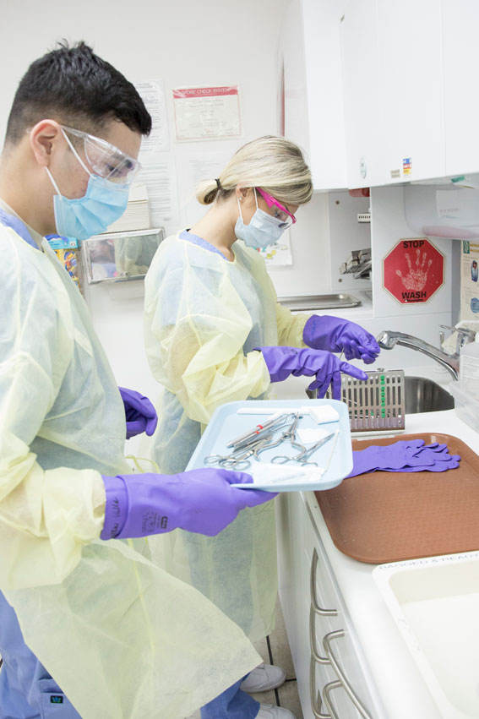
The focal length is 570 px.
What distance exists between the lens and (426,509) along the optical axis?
1042 mm

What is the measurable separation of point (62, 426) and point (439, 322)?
1.48 meters

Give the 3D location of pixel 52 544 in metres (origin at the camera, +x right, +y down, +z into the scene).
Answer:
(-0.25, 0.25, 0.77)

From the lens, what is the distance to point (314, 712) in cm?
108

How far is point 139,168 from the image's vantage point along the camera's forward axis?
3.27 feet

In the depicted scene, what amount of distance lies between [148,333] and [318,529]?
653mm

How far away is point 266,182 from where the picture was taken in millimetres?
1343

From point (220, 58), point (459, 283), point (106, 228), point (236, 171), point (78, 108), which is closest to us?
point (78, 108)

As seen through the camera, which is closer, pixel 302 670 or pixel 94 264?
pixel 302 670

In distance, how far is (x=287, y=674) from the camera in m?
1.76

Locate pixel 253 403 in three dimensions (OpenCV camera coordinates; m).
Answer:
(0.03, 0.10, 1.24)

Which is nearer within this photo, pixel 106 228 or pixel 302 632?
pixel 106 228

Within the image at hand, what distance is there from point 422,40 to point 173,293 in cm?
73

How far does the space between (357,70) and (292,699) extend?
183 cm

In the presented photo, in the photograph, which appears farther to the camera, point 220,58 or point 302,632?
point 220,58

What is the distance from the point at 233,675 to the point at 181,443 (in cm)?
56

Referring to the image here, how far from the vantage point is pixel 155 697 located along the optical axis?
101 centimetres

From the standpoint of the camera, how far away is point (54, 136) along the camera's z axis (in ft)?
2.82

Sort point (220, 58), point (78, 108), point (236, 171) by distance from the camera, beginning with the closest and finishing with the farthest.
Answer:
point (78, 108), point (236, 171), point (220, 58)

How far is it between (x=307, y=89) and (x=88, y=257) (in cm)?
112

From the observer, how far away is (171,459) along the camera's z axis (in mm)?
1484

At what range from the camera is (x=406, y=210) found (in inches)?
74.8

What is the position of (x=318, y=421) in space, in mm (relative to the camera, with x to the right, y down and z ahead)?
(157, 122, 1130)
